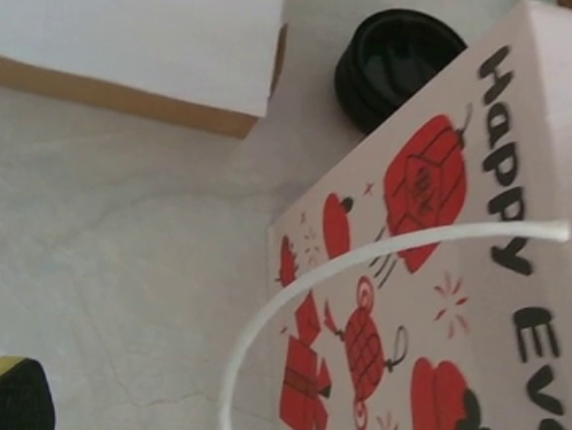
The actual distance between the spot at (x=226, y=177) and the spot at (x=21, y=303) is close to 13.5 cm.
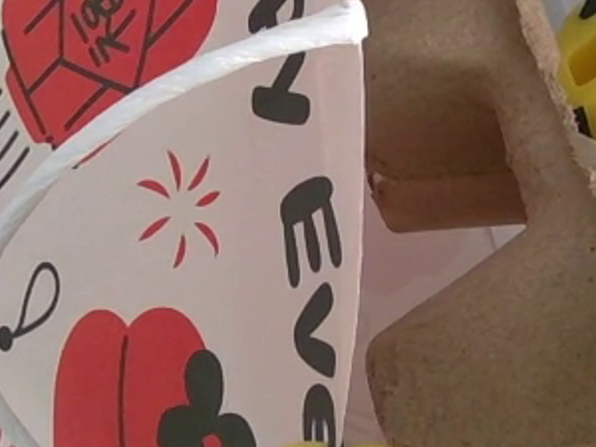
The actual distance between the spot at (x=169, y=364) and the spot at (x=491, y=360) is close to 6.0 cm.
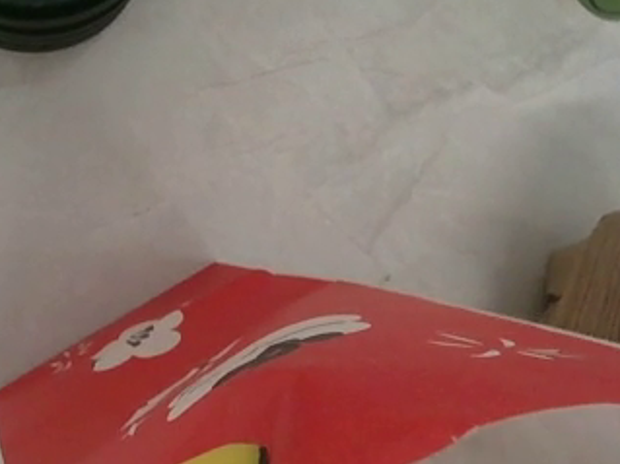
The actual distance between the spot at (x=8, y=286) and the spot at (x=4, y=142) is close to 5.8 cm.
